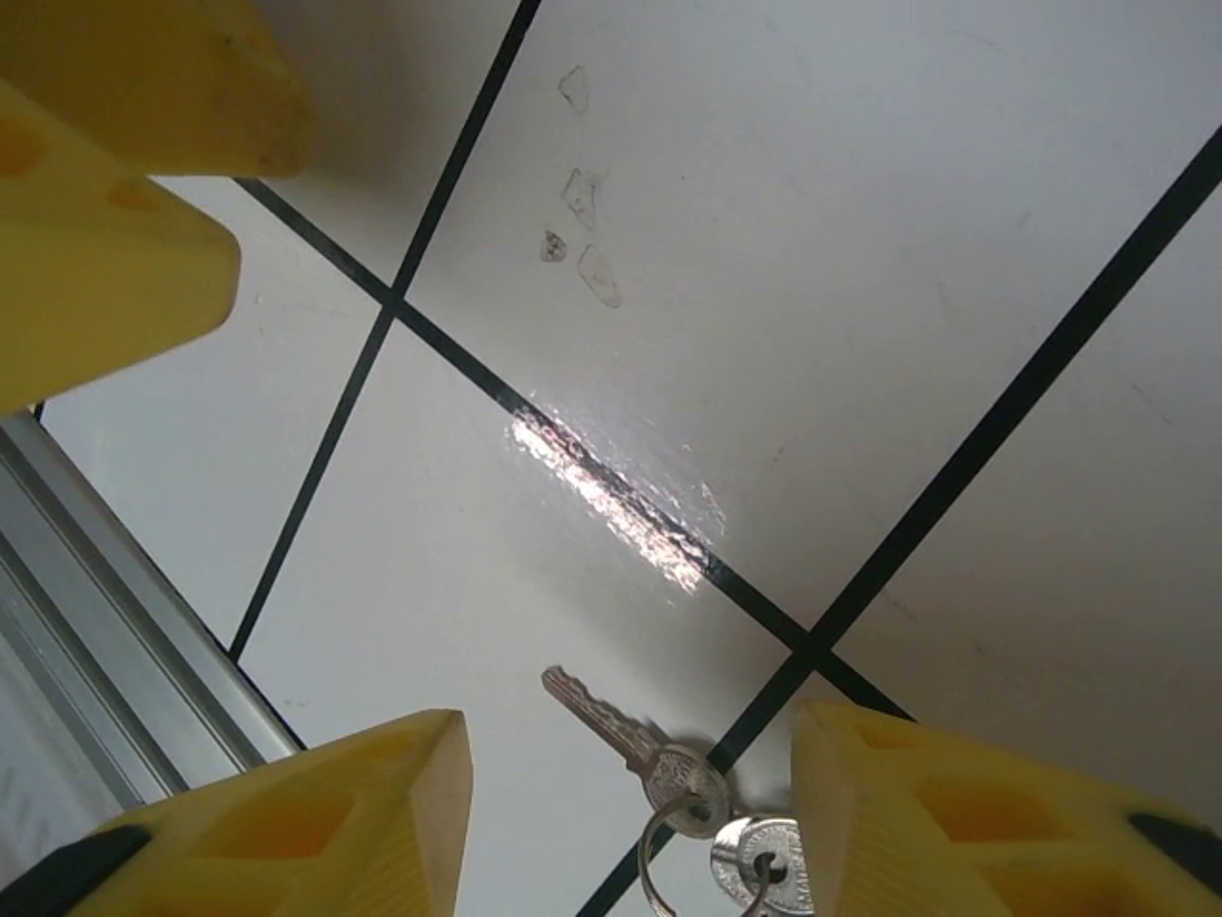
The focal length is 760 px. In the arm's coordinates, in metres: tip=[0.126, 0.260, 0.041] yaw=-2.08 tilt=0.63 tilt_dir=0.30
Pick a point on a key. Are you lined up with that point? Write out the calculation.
Key: at (615, 726)
Spot straight below the gripper: (720, 671)
Offset right in the picture ≈ -0.020 m
Offset up in the picture ≈ -0.012 m
Picture right, in the arm's axes = (cos(yaw), sin(yaw)) = (cos(-2.08), sin(-2.08)) = (-0.487, -0.873)
Picture up, in the arm's axes = (-sin(yaw), cos(yaw)) = (0.873, -0.487)
Move = offset right × picture right + offset up × picture up = -0.020 × (-0.487, -0.873) + (-0.012) × (0.873, -0.487) = (-0.001, 0.023) m
Goal = tip + move = (0.126, 0.260) + (-0.001, 0.023) = (0.125, 0.283) m
Distance to move = √((-0.001)² + 0.023²) = 0.023 m
Lined up (within 0.02 m)? 0.023 ≥ 0.02, so no
